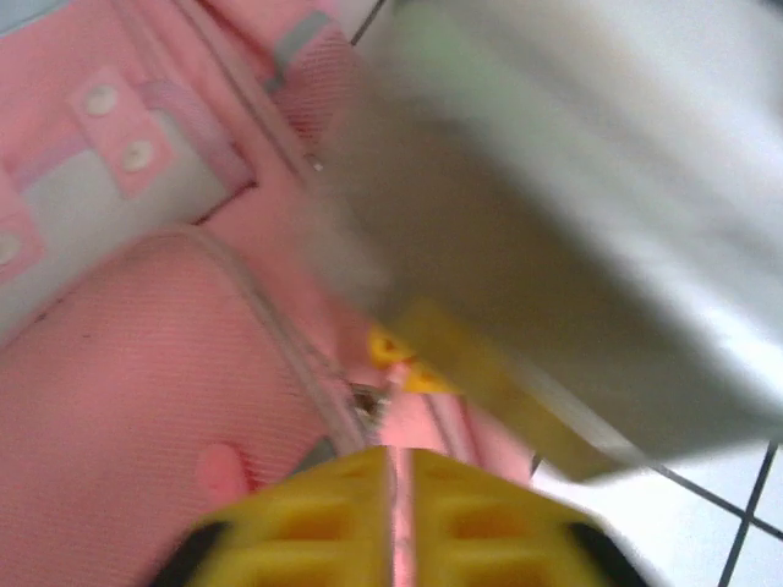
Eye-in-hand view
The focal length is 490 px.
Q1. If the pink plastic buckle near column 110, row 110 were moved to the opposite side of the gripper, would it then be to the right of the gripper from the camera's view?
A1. yes

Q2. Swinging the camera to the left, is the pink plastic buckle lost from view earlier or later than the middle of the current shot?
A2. later

